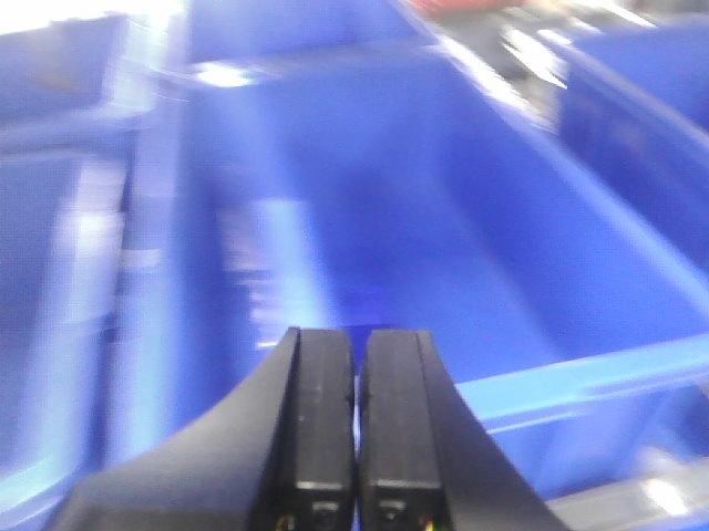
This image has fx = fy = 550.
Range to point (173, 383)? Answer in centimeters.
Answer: 31.9 centimeters from the camera.
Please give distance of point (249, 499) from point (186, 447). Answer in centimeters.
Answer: My estimate is 1.6 centimeters.
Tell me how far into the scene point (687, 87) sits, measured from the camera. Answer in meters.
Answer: Looks like 0.749 meters.
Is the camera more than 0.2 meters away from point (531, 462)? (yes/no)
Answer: Yes.
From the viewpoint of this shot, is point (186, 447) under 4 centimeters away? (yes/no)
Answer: No.
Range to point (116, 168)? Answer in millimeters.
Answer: 501 millimeters or so.
